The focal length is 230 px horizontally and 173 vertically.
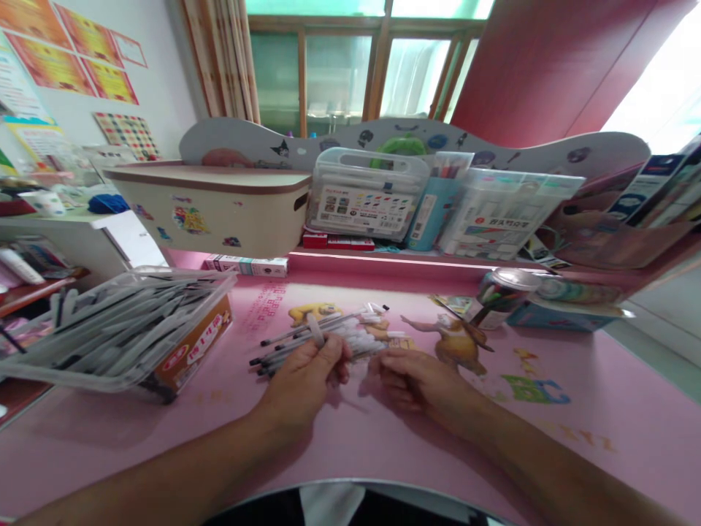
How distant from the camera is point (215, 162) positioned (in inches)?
14.71

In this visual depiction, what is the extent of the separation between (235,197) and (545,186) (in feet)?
1.19

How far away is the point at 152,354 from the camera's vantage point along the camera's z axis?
0.632 ft

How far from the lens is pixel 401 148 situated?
34.5 centimetres

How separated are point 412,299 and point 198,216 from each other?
42.4 cm

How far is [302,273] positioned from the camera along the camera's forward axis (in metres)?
0.54

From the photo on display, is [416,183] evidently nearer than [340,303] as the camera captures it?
Yes

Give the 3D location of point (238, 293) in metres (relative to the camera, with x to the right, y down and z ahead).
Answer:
(-0.228, 0.081, 0.442)

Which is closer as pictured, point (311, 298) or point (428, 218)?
point (428, 218)

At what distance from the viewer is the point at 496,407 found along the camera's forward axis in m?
0.23

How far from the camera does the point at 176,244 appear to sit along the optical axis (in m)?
0.30

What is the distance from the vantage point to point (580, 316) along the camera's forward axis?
0.41m

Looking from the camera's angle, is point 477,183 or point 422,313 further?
point 422,313

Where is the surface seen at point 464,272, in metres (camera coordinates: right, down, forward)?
(0.298, 0.032, 0.631)

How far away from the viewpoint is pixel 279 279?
0.50 meters

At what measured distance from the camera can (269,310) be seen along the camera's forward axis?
410mm

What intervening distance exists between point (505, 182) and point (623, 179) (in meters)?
0.21

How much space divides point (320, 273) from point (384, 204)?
280 millimetres

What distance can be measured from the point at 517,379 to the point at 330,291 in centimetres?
33.7

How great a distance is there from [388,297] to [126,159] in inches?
56.54

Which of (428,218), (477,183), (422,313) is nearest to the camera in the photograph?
(477,183)

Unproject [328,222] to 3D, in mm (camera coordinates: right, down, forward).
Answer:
(-37, -87, 366)

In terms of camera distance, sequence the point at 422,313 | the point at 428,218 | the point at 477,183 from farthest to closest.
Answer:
the point at 422,313
the point at 428,218
the point at 477,183
